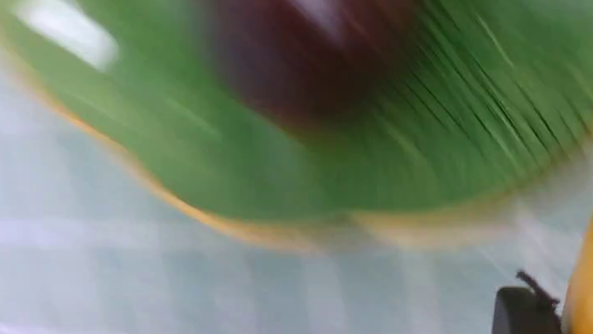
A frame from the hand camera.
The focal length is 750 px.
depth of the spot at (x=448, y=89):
24.6 cm
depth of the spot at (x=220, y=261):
32.8 cm
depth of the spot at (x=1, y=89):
37.4 cm
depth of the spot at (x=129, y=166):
34.3 cm
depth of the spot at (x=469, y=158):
25.0 cm
